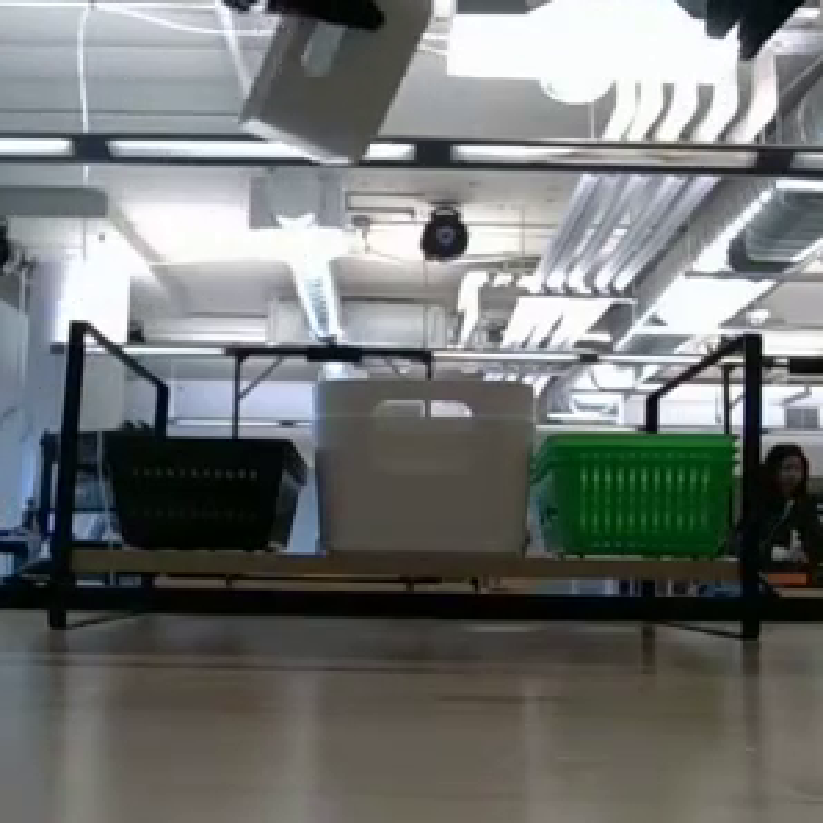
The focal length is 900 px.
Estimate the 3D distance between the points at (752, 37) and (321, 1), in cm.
27.9
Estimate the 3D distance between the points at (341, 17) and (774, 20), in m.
0.28
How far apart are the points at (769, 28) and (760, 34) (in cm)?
0.5
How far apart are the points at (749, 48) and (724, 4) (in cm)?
3.0
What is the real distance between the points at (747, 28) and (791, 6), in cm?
2.1
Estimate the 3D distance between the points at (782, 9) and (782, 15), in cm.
0.4
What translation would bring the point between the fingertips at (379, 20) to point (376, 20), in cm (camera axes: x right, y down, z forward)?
-0.2, 0.3, -0.5
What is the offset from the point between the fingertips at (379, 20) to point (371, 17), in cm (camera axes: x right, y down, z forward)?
-0.6, 0.2, -0.8
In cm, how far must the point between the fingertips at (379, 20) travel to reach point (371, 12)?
1.1
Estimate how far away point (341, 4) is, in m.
0.59
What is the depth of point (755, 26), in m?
0.45
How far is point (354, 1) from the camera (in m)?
0.60
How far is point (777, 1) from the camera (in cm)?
44.2
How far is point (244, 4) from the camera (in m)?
0.64
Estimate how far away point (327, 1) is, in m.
0.59
